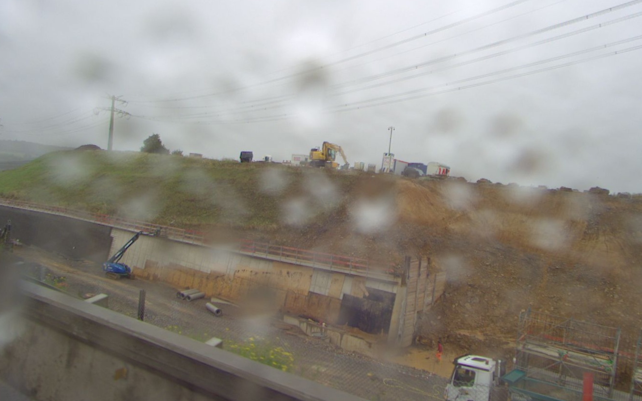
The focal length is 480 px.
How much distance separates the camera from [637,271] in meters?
45.2

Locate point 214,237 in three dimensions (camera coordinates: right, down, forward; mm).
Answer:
(-12730, 4233, 57241)

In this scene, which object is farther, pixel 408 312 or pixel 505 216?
pixel 505 216

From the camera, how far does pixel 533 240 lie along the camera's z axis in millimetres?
51031

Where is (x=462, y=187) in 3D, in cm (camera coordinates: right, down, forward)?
(1776, -156, 5974)

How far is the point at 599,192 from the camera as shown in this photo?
183 feet

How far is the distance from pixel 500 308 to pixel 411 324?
9.58 metres

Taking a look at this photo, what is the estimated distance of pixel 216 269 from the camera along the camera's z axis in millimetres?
51335

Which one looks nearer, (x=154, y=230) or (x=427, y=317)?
(x=427, y=317)

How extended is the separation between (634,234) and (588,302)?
12.2 meters

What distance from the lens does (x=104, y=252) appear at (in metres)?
66.1

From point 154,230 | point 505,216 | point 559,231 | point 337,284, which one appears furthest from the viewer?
point 154,230

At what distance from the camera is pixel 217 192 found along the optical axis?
68326 mm

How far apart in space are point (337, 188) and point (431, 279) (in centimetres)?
1841

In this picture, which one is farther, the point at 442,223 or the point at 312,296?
the point at 442,223

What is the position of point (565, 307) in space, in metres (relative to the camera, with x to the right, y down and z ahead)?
(21.89, 9.24, 42.51)

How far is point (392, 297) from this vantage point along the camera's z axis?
38.6 meters

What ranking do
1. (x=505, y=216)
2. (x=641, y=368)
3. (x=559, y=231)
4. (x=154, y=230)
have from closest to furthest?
(x=641, y=368) < (x=559, y=231) < (x=505, y=216) < (x=154, y=230)

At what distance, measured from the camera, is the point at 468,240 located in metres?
51.4

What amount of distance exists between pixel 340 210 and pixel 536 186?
24.9m

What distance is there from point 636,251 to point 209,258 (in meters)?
44.3

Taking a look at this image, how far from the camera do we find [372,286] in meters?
39.8

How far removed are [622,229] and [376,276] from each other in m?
28.8
